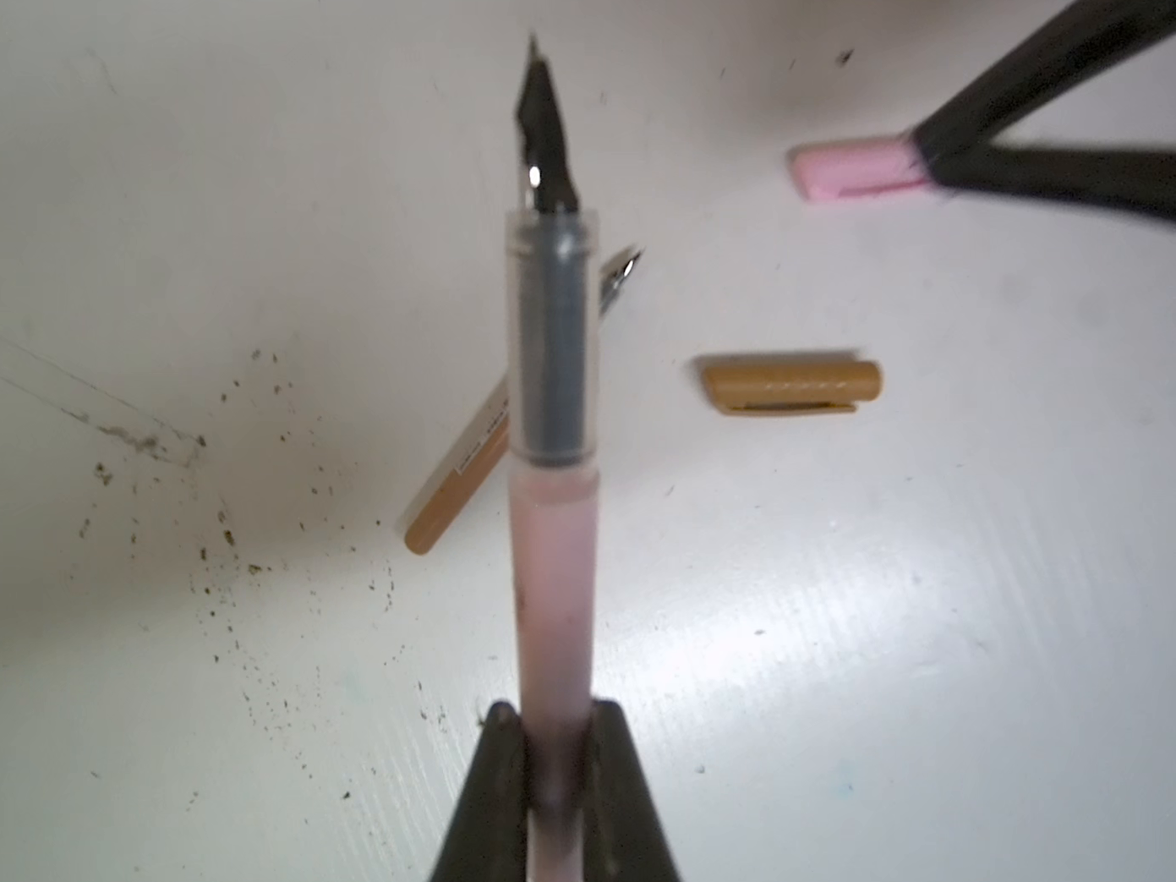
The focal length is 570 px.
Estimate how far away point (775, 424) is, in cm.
19.5
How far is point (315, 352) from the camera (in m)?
0.197
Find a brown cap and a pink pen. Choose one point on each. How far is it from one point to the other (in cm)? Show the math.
Brown cap: at (802, 384), depth ≈ 18.8 cm
Pink pen: at (554, 613), depth ≈ 7.7 cm
Gap in the image plane ≈ 8.9 cm
Depth gap = 18.8 − 7.7 = 11.1 cm
Distance = √(gap in the image plane² + depth gap²) = √(8.9² + 11.1²) = 14.2 cm
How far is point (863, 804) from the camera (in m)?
0.194
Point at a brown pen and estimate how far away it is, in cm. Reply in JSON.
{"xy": [481, 447], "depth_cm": 19.5}
